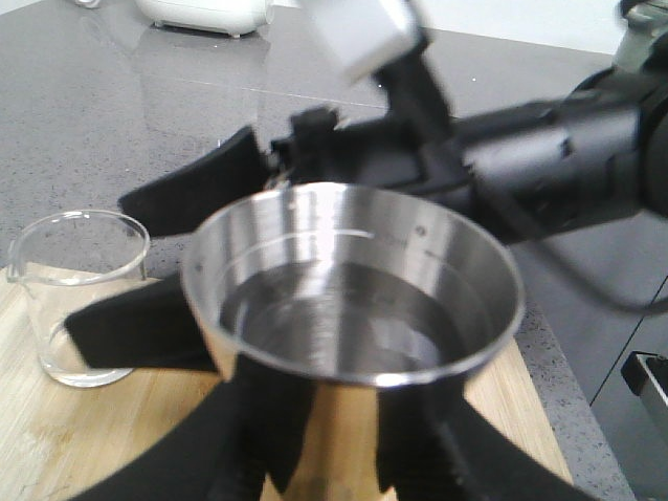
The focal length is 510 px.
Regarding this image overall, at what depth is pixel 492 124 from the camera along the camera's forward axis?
0.643 ft

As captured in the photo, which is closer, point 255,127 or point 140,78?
point 255,127

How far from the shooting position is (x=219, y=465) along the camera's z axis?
6.9 centimetres

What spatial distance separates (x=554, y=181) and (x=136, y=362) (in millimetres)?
159

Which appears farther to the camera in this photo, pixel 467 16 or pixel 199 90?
pixel 467 16

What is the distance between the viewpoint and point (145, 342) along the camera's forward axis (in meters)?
0.17

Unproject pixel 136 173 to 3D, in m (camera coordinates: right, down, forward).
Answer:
(-0.158, -0.062, 0.413)

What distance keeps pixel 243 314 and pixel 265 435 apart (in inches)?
0.83

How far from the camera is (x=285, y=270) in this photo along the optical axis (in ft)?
0.31

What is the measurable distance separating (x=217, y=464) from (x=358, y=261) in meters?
0.04

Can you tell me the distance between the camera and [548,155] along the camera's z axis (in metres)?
0.19

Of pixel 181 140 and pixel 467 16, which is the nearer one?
pixel 181 140

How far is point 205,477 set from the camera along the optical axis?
66 mm

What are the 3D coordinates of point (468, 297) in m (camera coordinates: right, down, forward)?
(0.022, 0.008, 0.085)

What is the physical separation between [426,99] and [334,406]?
5.44 inches

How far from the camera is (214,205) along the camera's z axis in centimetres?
24.2

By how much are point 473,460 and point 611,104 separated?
0.578 feet

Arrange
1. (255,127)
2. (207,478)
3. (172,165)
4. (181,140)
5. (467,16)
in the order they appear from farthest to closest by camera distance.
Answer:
(467,16)
(255,127)
(181,140)
(172,165)
(207,478)

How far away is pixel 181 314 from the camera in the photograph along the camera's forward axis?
0.537ft

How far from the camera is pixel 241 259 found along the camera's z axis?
88 mm

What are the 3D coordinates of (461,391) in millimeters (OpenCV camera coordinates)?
(16, 18, 67)

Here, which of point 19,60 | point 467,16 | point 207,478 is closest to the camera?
point 207,478

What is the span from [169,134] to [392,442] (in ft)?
1.52
